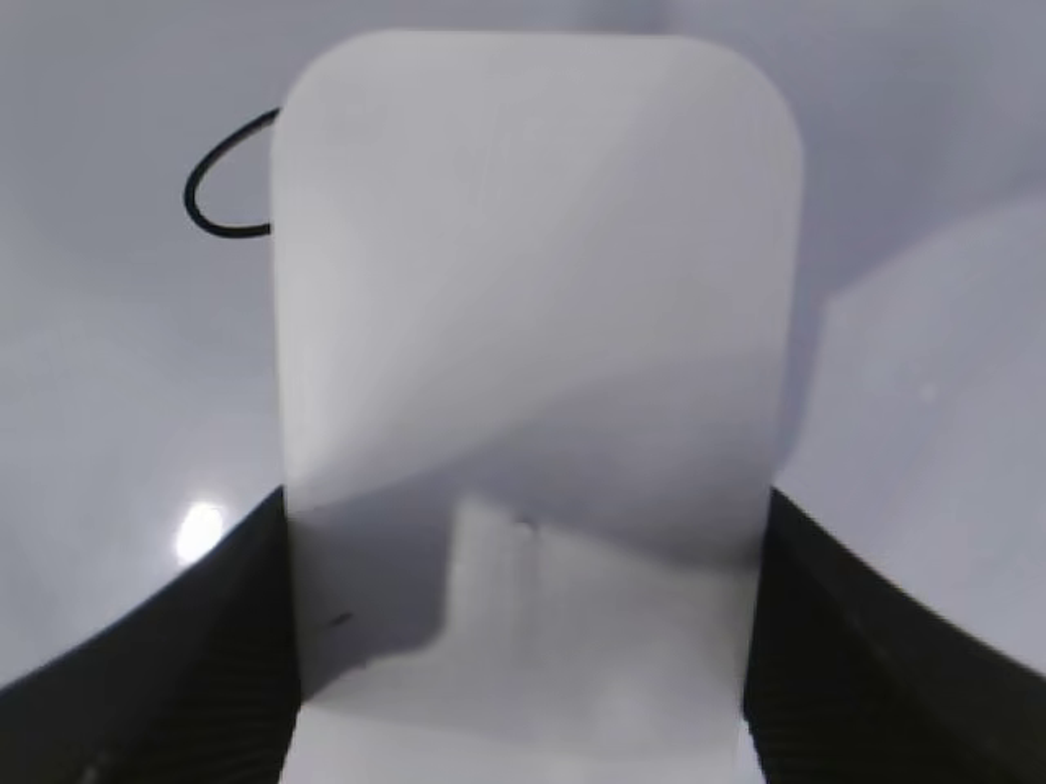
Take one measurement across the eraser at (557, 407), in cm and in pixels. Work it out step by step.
True size ≈ 5.9 cm
Edges: (281, 407), (778, 407)
Apparent size = 778 − 281 = 497 px
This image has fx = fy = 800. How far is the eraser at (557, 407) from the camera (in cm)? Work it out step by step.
Depth = focal length × true size / apparent size = 800 × 5.9 / 497 = 9.5 cm
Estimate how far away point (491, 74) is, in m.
0.09
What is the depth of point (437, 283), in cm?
9.2
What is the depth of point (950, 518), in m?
0.20
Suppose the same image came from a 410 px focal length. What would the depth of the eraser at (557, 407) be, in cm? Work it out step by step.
Depth = focal length × true size / apparent size = 410 × 5.9 / 497 = 4.9 cm
